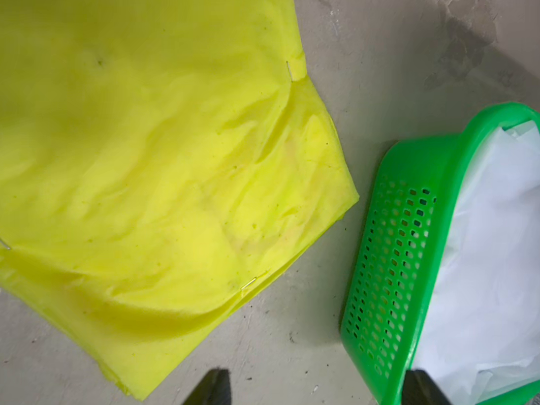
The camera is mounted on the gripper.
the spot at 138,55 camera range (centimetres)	15.9
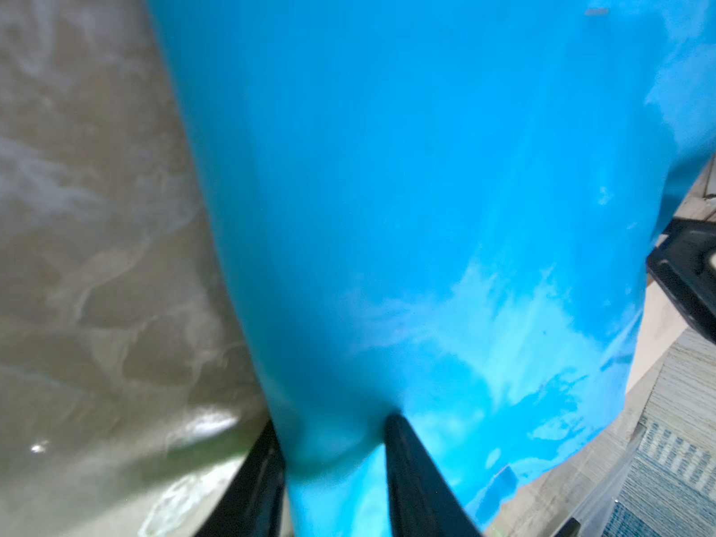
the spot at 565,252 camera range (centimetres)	10.4
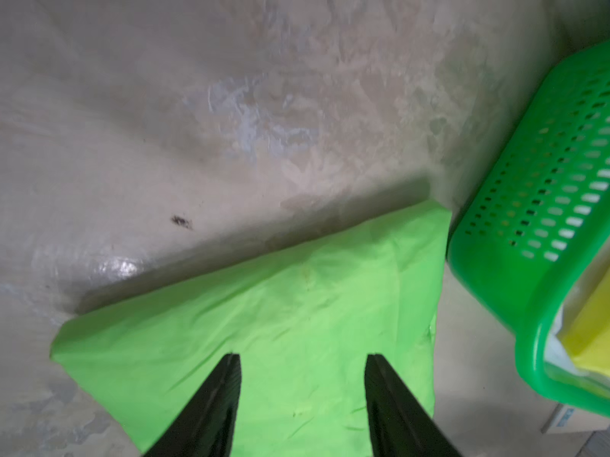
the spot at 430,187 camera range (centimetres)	20.7
